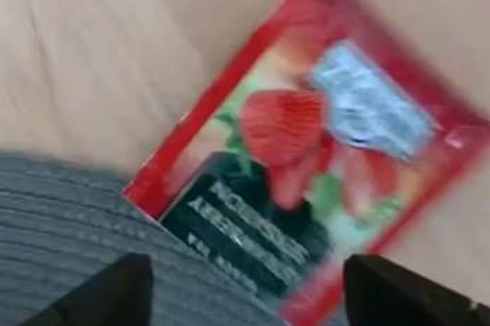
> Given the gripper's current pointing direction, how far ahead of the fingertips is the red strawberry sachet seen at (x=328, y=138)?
1.1 centimeters
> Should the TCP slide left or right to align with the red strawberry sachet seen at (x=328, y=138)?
right
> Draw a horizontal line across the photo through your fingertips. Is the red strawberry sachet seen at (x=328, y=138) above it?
yes
